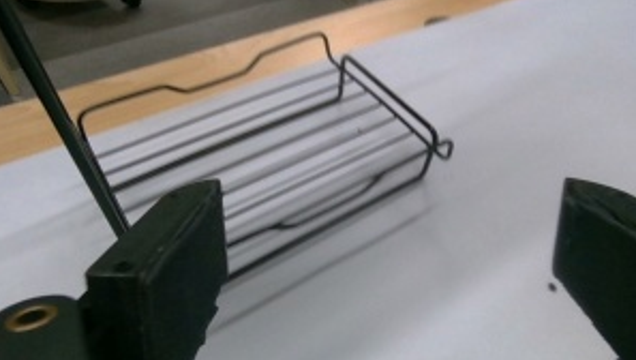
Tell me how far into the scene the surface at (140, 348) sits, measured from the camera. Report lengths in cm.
approximately 6.7 centimetres
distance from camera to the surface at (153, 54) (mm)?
approximately 1488 millimetres
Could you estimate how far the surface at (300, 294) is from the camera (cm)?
approximately 27.6 centimetres
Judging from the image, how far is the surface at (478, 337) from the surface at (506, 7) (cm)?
approximately 40.8 centimetres
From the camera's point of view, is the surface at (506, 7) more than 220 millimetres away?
yes
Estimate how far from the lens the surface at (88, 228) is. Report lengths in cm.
approximately 30.3 centimetres
